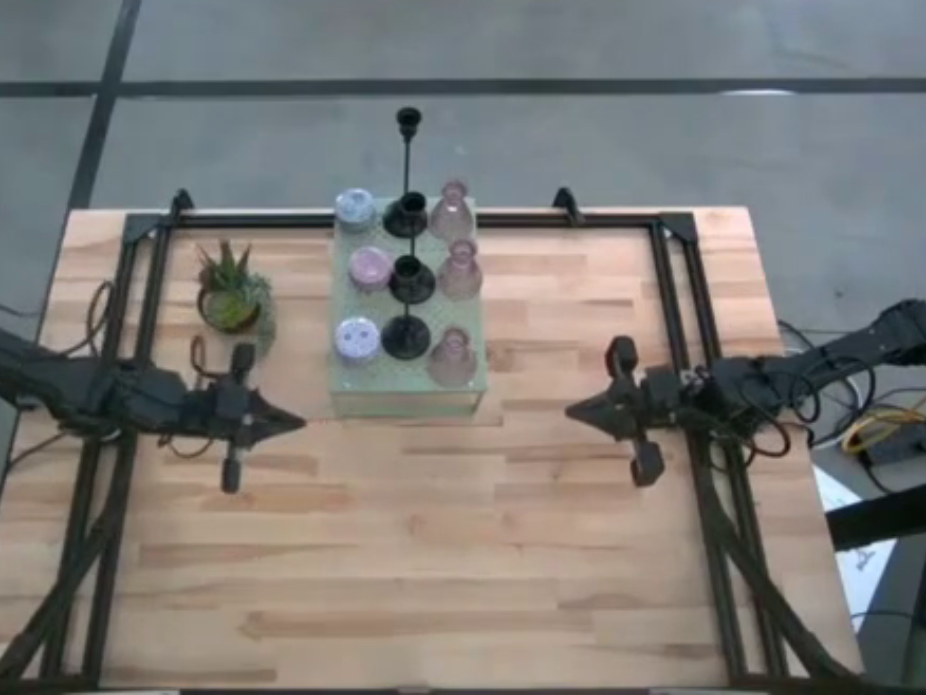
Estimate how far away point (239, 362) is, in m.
0.840
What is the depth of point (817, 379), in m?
0.842
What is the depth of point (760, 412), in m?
0.815
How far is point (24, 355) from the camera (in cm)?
77.0
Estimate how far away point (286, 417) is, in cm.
84.5
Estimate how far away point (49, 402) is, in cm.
89.0
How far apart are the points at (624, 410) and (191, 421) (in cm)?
52.7
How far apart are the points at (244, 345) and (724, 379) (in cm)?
57.4
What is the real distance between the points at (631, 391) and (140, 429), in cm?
60.5
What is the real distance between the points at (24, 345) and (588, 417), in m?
0.681
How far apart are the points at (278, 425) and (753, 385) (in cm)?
56.3
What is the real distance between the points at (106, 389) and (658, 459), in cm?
65.9
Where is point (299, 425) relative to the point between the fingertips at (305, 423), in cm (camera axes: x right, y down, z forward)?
-0.7, 0.1, -1.0
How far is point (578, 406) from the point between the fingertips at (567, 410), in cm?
1.4
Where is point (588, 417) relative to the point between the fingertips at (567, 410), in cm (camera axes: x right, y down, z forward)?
2.3, 0.6, -1.3
